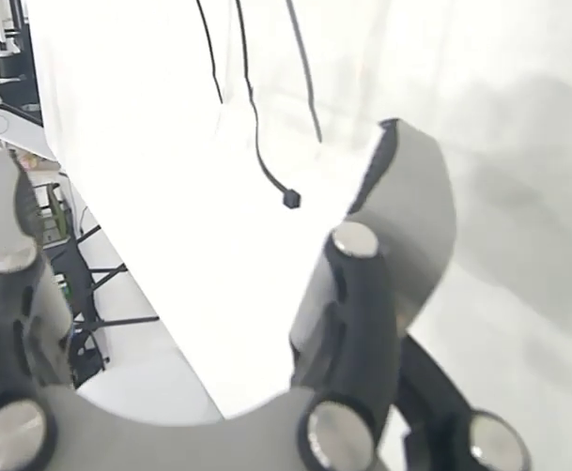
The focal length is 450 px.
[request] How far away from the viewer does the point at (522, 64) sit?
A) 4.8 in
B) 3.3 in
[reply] A
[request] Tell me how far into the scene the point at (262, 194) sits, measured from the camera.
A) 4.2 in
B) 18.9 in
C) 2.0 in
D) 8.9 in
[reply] D
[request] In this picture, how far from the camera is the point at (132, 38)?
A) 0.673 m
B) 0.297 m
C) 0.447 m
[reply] B
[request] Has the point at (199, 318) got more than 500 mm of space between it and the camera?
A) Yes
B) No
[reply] B
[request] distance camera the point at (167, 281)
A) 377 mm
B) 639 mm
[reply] A
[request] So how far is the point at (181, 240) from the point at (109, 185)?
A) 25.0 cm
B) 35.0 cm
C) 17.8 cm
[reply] C
